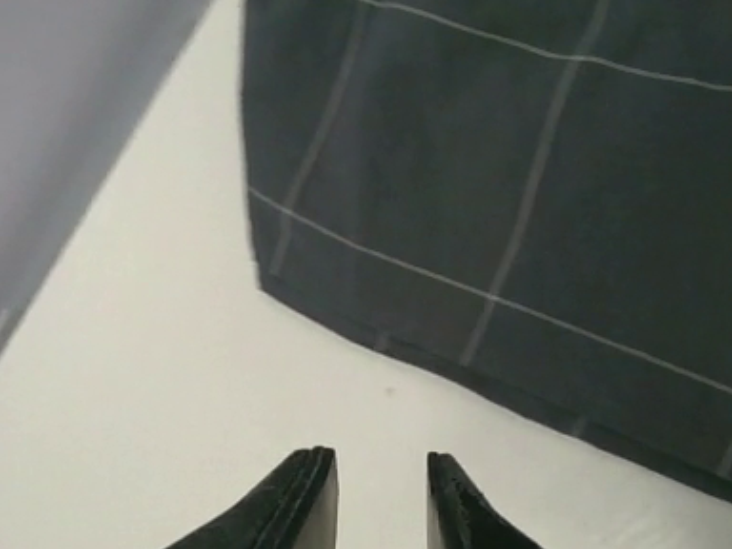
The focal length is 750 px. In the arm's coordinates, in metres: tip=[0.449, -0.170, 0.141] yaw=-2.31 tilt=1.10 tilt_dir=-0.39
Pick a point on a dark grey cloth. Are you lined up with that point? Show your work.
Dark grey cloth: pixel (652, 178)
Spot straight below the gripper: (595, 463)
Gap right in the image ≈ 0.025 m
Gap up in the image ≈ 0.090 m
Image right, in the arm's axes = (cos(yaw), sin(yaw)) = (cos(-2.31), sin(-2.31)) = (-0.674, -0.739)
Image up, in the arm's axes = (-sin(yaw), cos(yaw)) = (0.739, -0.674)
Move = gap right × image right + gap up × image up = 0.025 × (-0.674, -0.739) + 0.090 × (0.739, -0.674) = (0.050, -0.079) m
New position = tip + move = (0.449, -0.170) + (0.050, -0.079) = (0.499, -0.249) m
Length of the move = √(0.050² + (-0.079)²) = 0.093 m
Lined up (within 0.02 m)? 0.093 ≥ 0.02, so no
